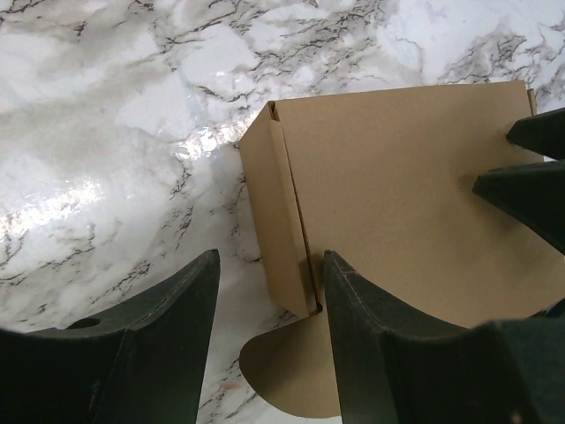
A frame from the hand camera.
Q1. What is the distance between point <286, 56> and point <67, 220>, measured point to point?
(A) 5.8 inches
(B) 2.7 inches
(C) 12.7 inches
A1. (A)

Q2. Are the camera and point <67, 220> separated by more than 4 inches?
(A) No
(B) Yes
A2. (B)

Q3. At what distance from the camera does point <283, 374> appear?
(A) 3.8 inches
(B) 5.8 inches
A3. (B)

